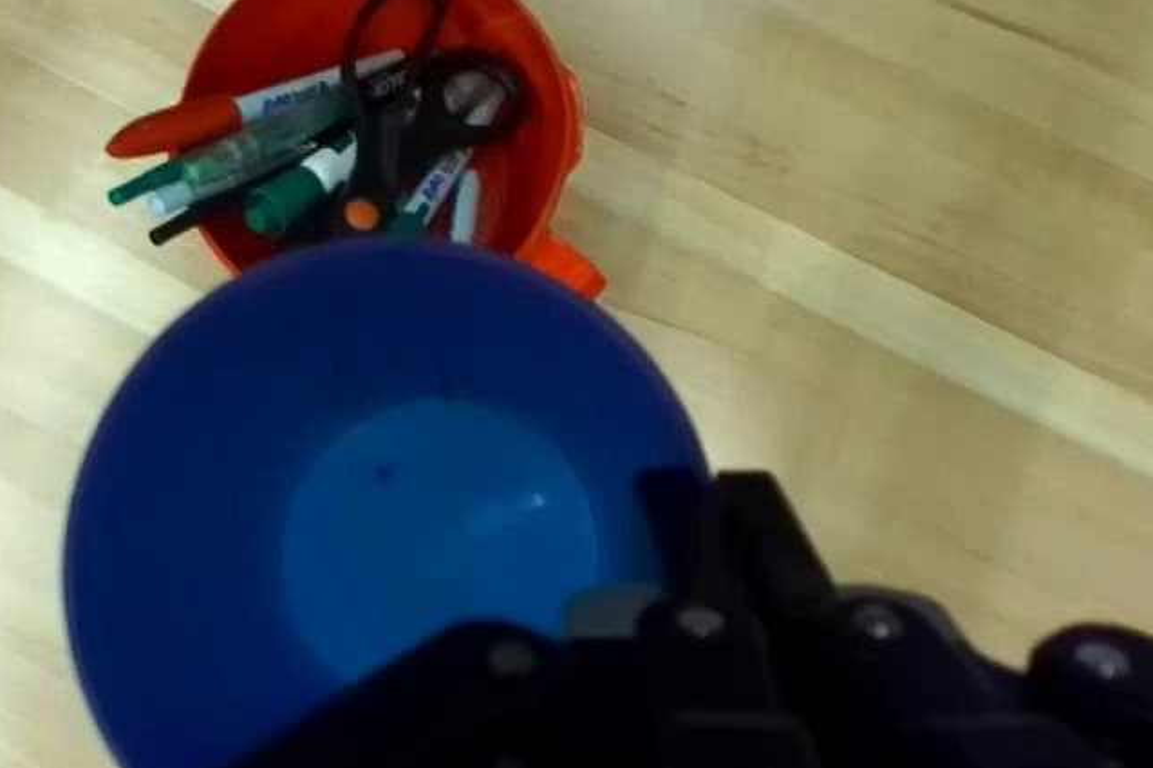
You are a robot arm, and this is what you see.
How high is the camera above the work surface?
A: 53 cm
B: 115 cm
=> A
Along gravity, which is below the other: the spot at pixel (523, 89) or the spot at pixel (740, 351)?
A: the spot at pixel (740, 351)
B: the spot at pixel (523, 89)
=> A
